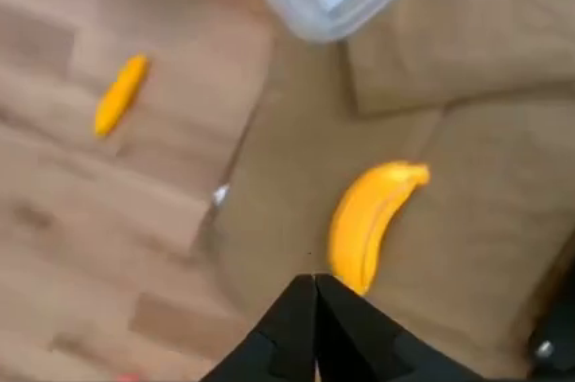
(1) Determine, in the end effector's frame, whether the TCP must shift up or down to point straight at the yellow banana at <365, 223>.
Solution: The gripper should go down.
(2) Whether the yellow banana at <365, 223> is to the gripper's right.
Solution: Yes
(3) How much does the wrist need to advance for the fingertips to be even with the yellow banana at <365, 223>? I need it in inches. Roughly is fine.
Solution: The yellow banana at <365, 223>: 7 in.
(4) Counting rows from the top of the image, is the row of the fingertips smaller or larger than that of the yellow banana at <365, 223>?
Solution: The row number is larger for the fingertips.
